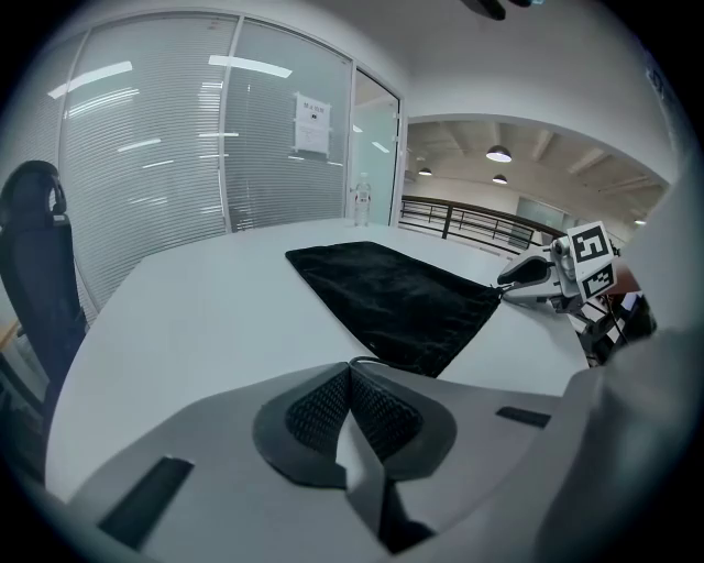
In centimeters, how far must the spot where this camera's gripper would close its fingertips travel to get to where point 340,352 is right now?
3.5

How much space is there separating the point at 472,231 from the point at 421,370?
4.599 metres

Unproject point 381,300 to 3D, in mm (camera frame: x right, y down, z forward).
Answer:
(42, 25, 207)

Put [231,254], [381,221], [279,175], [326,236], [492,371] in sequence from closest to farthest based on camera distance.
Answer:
[492,371]
[231,254]
[326,236]
[279,175]
[381,221]

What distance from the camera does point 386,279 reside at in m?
0.260

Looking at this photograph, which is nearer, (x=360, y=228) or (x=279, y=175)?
(x=360, y=228)

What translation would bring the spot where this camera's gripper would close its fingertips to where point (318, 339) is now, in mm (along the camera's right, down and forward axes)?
(-36, 2, 43)

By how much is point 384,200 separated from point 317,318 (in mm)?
2213

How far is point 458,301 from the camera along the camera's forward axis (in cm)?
21.1

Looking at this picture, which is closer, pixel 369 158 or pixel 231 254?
pixel 231 254

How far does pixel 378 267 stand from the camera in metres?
0.300

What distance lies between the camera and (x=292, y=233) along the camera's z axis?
546 millimetres

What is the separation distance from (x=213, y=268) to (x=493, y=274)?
624mm

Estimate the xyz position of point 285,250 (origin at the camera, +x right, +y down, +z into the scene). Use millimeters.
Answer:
(-152, -76, 384)

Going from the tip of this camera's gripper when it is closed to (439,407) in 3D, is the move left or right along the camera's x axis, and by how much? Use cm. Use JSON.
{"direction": "right", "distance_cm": 2.4}

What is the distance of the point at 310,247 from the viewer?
0.377m

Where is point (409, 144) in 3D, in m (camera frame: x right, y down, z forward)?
(1.719, -3.823, 3.669)

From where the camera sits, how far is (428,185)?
13.462ft

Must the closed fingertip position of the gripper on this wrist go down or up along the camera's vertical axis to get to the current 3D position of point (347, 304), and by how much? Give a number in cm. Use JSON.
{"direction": "up", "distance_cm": 2.6}

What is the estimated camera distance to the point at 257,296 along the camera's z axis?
209 millimetres

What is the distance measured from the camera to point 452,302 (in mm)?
207

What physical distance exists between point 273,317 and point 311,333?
5.2cm

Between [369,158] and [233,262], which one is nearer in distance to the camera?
[233,262]

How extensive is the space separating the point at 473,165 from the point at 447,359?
5.501 meters

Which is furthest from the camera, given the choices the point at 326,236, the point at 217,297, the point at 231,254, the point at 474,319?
the point at 326,236

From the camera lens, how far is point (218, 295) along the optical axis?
20.3cm

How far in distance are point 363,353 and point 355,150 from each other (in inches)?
74.35
